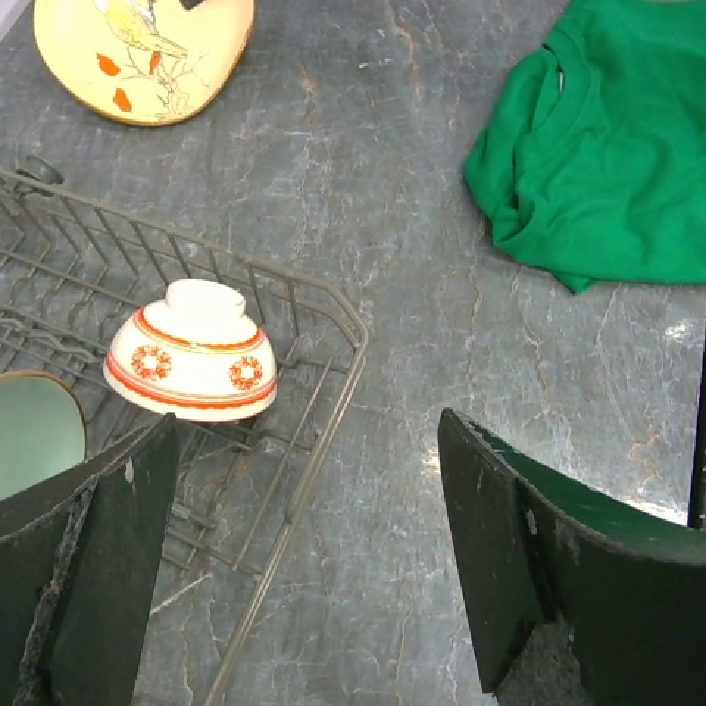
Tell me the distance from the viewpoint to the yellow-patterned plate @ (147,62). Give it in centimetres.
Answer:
53.8 centimetres.
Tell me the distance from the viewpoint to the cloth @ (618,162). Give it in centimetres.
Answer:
46.1 centimetres.
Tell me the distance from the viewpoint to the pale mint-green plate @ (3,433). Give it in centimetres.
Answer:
31.3 centimetres.
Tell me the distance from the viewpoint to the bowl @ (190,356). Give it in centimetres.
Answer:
33.6 centimetres.
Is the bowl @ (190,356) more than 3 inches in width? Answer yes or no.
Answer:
Yes.
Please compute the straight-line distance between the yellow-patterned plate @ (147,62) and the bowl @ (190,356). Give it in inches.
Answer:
13.9 inches.
